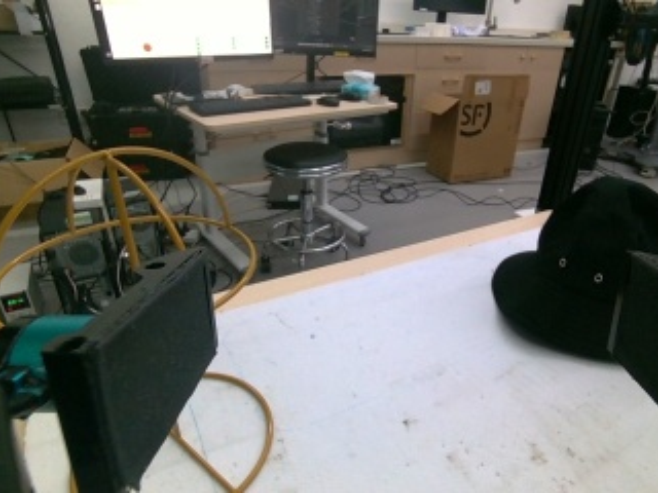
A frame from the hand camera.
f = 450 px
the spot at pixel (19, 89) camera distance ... 249.5 cm
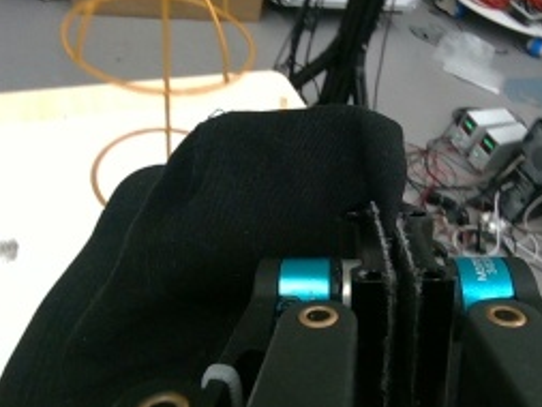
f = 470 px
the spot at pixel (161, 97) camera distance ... 65.9 cm
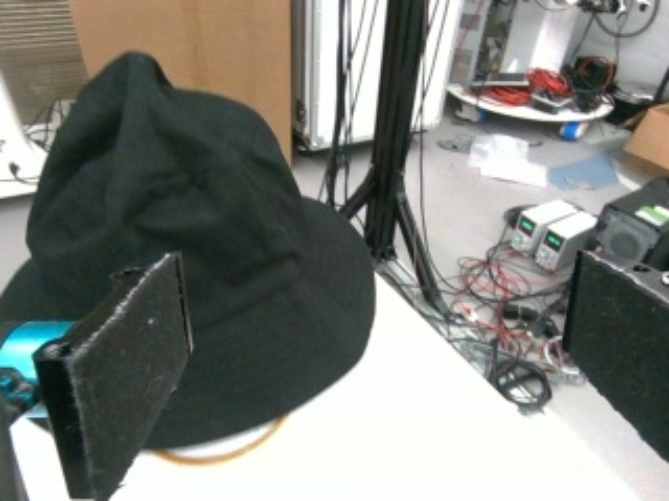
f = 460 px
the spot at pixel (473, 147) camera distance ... 237.8 cm
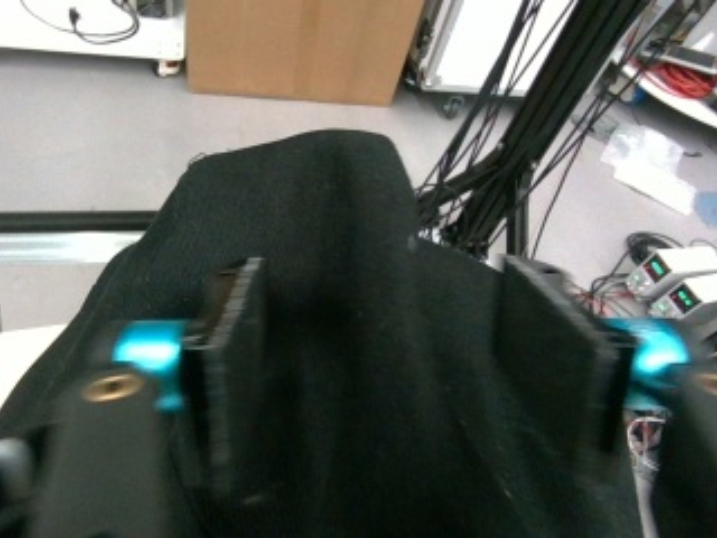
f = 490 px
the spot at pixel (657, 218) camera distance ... 180.6 cm
